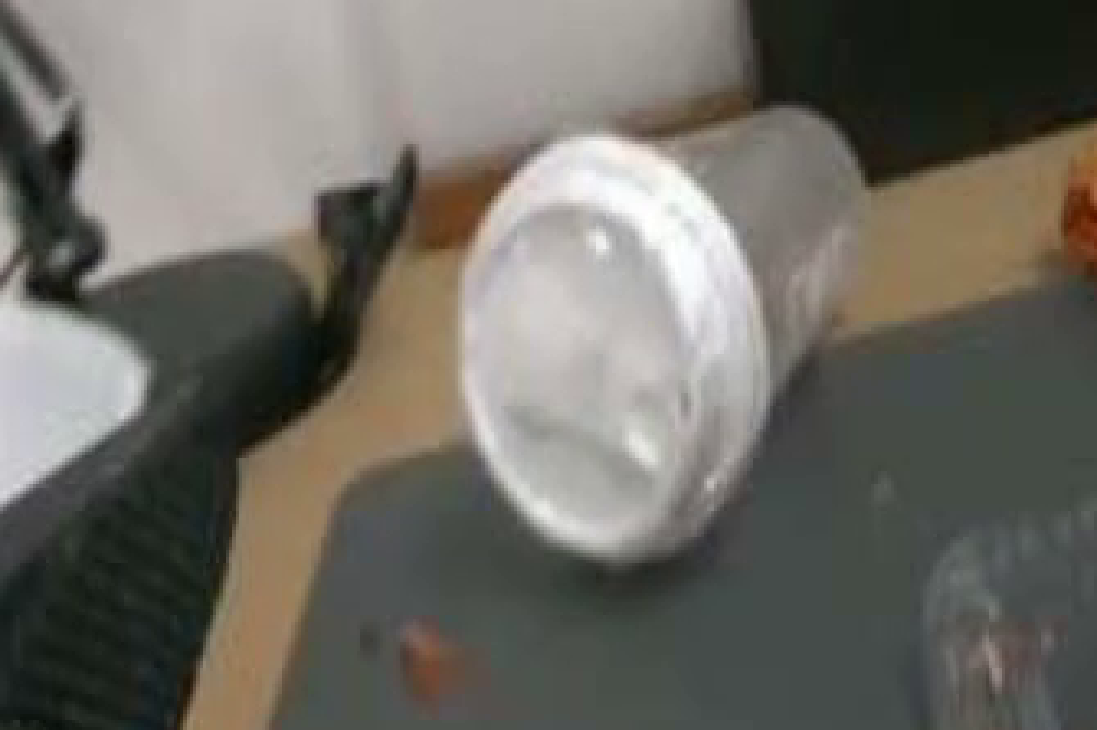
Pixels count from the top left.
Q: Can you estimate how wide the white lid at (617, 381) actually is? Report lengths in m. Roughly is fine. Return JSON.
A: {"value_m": 0.08}
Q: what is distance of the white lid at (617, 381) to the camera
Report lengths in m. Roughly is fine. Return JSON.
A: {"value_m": 0.41}
